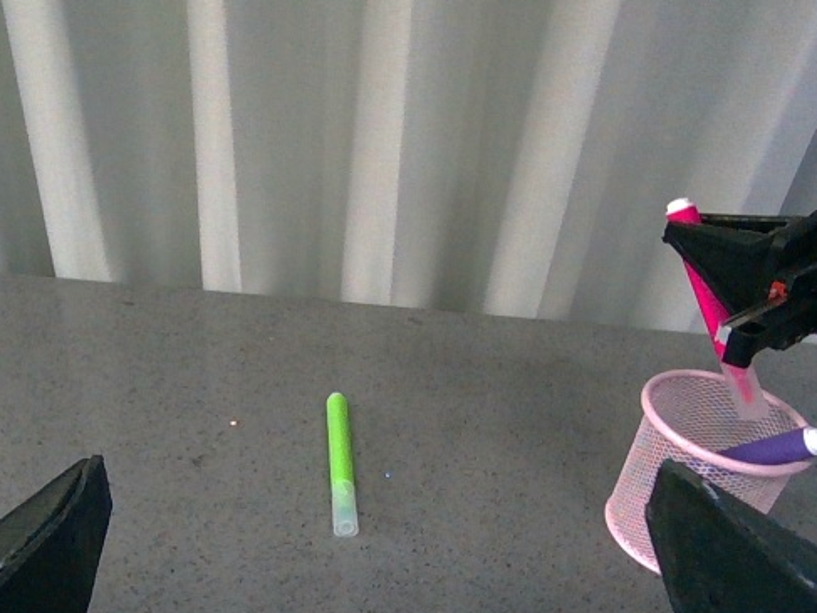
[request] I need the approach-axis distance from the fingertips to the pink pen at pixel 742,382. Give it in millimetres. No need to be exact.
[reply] 237 millimeters
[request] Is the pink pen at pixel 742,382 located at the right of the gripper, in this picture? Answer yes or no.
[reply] Yes
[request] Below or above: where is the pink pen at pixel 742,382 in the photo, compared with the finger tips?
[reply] Above
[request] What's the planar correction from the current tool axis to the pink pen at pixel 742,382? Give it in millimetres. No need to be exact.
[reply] 235 millimeters to the right; 136 millimeters down
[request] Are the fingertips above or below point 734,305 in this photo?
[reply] Below
